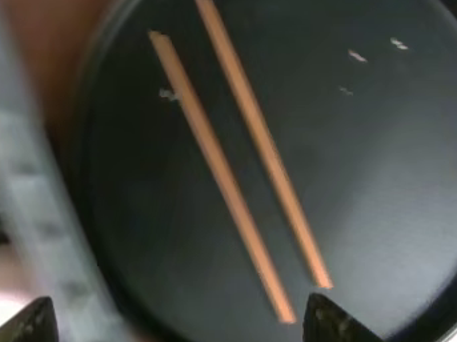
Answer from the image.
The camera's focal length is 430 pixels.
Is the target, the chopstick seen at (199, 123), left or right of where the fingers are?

right

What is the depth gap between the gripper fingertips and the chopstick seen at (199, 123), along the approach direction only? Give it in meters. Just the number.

0.239

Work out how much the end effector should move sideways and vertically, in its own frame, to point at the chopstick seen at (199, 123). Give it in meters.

right 0.012; down 0.043

